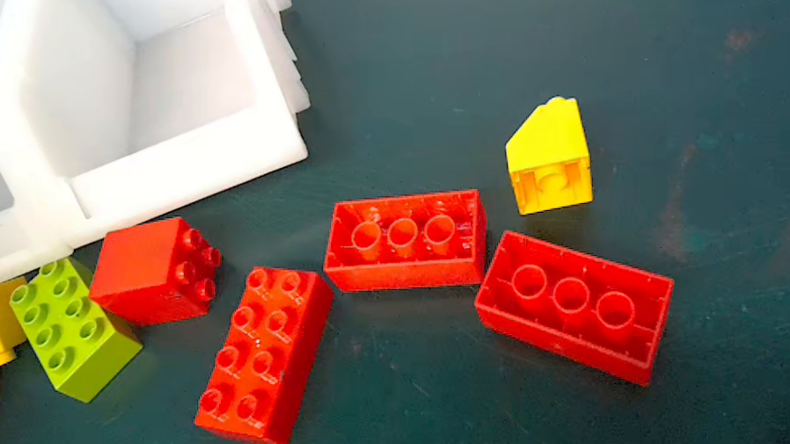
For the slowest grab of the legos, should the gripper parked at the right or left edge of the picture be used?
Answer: Right.
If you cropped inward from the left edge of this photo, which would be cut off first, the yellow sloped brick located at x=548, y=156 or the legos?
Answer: The legos.
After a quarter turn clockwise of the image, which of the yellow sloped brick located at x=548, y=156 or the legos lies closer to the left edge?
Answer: The legos.
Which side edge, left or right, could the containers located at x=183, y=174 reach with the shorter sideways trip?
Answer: Left.
